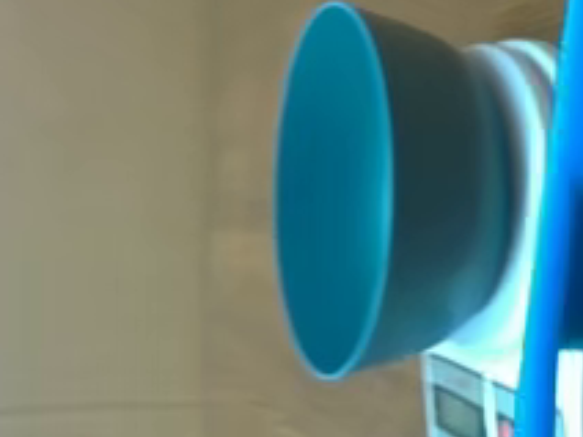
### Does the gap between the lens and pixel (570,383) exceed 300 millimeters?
yes

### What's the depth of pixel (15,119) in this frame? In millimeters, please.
It's 1145 millimeters away.

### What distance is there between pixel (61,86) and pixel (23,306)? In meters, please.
They're about 0.267 meters apart.

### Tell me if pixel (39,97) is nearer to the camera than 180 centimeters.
yes

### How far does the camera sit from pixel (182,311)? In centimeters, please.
I'd say 123.5 centimeters.

